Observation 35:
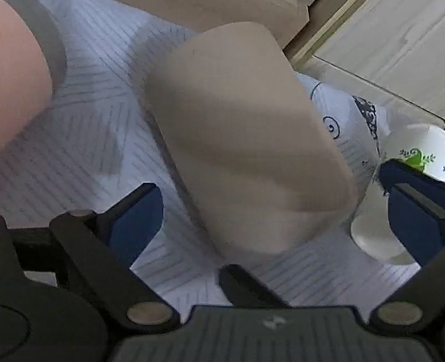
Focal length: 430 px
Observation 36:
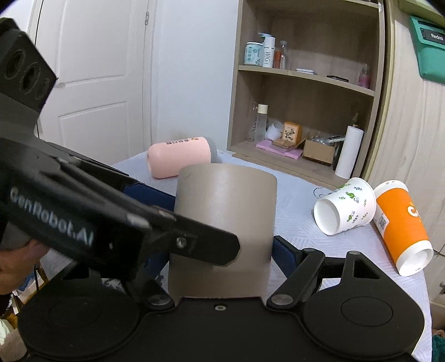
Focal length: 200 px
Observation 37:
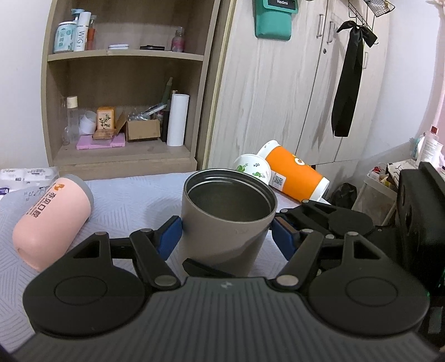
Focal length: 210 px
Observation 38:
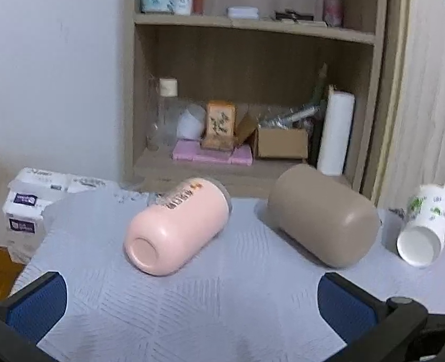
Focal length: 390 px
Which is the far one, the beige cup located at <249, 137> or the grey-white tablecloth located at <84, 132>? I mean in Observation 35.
grey-white tablecloth

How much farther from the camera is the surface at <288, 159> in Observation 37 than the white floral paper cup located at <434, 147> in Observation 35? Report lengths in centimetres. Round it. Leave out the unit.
10

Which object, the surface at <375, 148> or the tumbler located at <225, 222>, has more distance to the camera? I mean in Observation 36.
surface at <375, 148>

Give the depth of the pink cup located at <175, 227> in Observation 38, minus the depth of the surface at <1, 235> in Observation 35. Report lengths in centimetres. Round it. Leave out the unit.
25

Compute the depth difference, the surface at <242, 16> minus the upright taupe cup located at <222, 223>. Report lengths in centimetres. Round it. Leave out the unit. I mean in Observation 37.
34

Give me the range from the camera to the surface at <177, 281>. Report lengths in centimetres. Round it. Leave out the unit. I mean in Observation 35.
21

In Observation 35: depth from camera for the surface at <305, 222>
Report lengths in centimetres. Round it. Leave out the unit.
17

